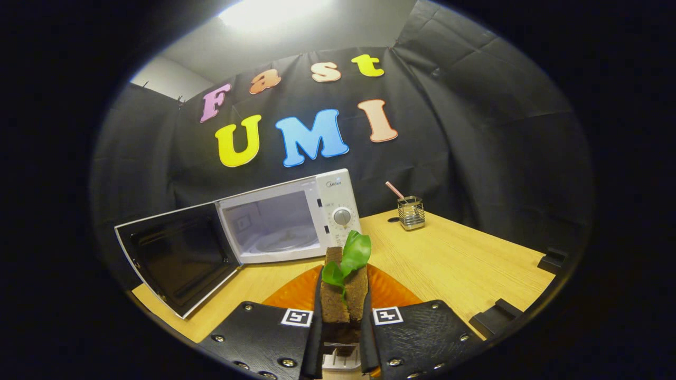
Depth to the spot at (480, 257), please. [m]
It's about 0.246 meters away.
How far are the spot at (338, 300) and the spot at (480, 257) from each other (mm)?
That's roughly 331 millimeters.
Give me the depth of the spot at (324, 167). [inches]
The depth is 32.5 inches.
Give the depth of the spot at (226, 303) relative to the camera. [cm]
Close to 23.9 centimeters.
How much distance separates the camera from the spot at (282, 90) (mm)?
772 millimeters.
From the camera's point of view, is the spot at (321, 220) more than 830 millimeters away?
no
